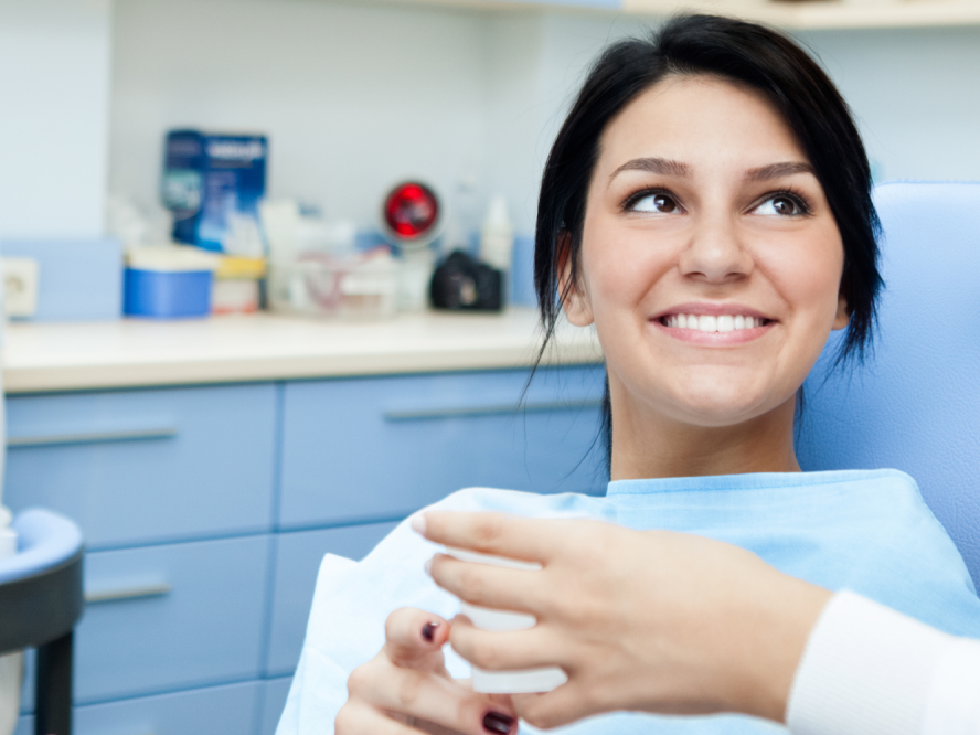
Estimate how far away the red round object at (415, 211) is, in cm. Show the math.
Endpoints: (411, 180), (411, 242)
Physical size: about 12.5 cm
Size in pixels = 242 - 180 = 62 px
Focal length: about 1660 px
Distance = focal length * physical size / size in pixels = 1660 * 12.5 / 62 = 334.7 cm
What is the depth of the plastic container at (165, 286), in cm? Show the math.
Endpoints: (124, 279), (213, 279)
Physical size: about 15.5 cm
Size in pixels = 213 - 124 = 89 px
Distance = focal length * physical size / size in pixels = 1660 * 15.5 / 89 = 289.1 cm
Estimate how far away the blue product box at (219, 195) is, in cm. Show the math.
Endpoints: (214, 133), (214, 252)
Physical size: about 22.2 cm
Size in pixels = 252 - 133 = 119 px
Distance = focal length * physical size / size in pixels = 1660 * 22.2 / 119 = 309.7 cm
